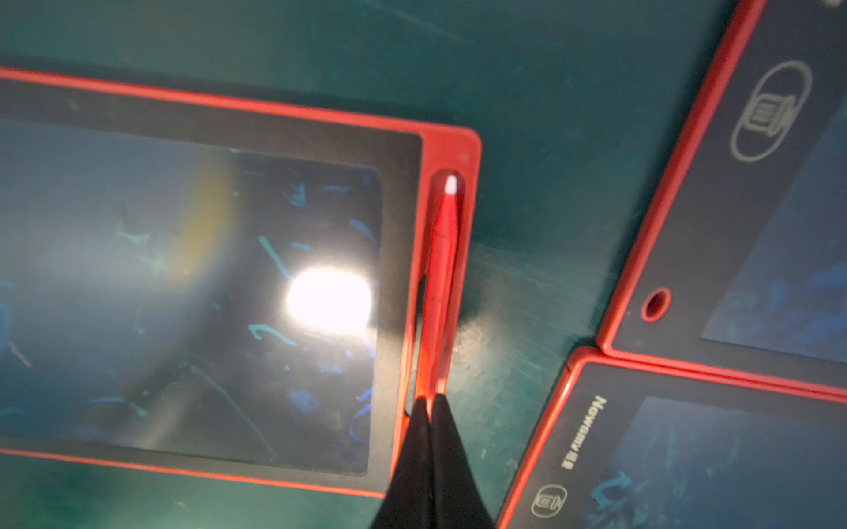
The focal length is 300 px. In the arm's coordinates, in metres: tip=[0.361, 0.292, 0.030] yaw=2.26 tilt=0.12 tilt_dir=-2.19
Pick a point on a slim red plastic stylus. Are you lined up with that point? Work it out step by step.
Slim red plastic stylus: at (442, 274)
Spot straight below the gripper: (438, 386)
Offset right in the image ≈ 0.000 m
Offset up in the image ≈ 0.045 m
Image right, in the arm's axes = (cos(yaw), sin(yaw)) = (cos(2.26), sin(2.26)) = (-0.636, 0.772)
Image up, in the arm's axes = (-sin(yaw), cos(yaw)) = (-0.772, -0.636)
Move = offset right · image right + offset up · image up = 0.000 · (-0.636, 0.772) + 0.045 · (-0.772, -0.636) = (-0.035, -0.029) m
Target = tip + move = (0.361, 0.292) + (-0.035, -0.029) = (0.326, 0.263) m
Distance to move = √((-0.035)² + (-0.029)²) = 0.045 m
Lined up (within 0.02 m)? 0.045 ≥ 0.02, so no
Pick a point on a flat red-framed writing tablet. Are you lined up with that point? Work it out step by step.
Flat red-framed writing tablet: at (137, 274)
Spot straight below the gripper: (438, 386)
Offset right in the image ≈ -0.100 m
Offset up in the image ≈ 0.039 m
Image right, in the arm's axes = (cos(yaw), sin(yaw)) = (cos(2.26), sin(2.26)) = (-0.636, 0.772)
Image up, in the arm's axes = (-sin(yaw), cos(yaw)) = (-0.772, -0.636)
Move = offset right · image right + offset up · image up = -0.100 · (-0.636, 0.772) + 0.039 · (-0.772, -0.636) = (0.033, -0.102) m
Target = tip + move = (0.361, 0.292) + (0.033, -0.102) = (0.394, 0.190) m
Distance to move = √(0.033² + (-0.102)²) = 0.107 m
Lined up (within 0.02 m)? 0.107 ≥ 0.02, so no
